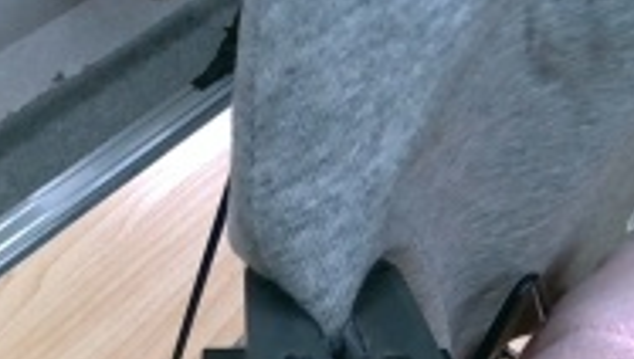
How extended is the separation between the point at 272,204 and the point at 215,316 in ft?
0.982

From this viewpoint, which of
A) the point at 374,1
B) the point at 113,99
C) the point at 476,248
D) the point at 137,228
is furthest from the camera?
the point at 113,99

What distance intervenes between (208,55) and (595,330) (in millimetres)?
1412

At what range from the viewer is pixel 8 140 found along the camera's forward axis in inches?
52.47

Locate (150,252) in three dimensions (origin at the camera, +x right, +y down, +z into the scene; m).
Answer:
(-0.095, 0.041, 0.409)

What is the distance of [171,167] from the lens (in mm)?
456

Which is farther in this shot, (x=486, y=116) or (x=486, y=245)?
(x=486, y=245)

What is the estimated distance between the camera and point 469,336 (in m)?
0.170

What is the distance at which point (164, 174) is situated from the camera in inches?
17.83

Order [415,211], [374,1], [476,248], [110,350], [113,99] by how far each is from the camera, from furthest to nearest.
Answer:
[113,99] > [110,350] > [476,248] > [415,211] > [374,1]

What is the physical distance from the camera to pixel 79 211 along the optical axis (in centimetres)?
121.1

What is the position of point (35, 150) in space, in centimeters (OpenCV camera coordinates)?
(-51.5, -5.3, 131.5)

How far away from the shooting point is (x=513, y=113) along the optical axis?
12.5cm

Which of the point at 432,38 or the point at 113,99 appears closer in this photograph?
the point at 432,38

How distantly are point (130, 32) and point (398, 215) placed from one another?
1.558 m

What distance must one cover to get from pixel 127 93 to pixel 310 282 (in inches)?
55.15

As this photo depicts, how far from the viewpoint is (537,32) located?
0.116 m

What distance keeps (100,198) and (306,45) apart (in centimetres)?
121.2

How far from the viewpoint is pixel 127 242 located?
0.413m

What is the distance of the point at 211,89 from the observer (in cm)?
143.4

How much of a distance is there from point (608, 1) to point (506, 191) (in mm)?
35

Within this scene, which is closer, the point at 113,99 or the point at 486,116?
the point at 486,116

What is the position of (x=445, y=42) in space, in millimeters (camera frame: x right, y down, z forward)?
(14, -15, 88)
